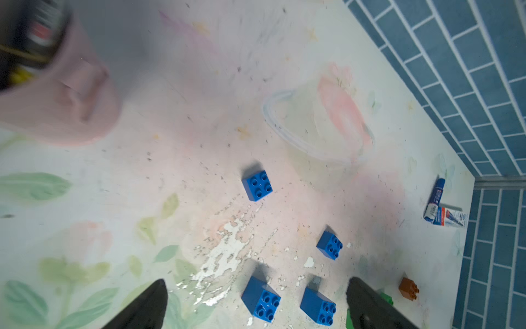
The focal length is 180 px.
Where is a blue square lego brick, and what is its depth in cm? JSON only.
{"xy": [256, 184], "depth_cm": 24.8}
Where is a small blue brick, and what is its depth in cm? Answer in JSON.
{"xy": [260, 298], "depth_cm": 23.4}
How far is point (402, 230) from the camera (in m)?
0.44
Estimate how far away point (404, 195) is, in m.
0.44
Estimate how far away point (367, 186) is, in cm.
38.0
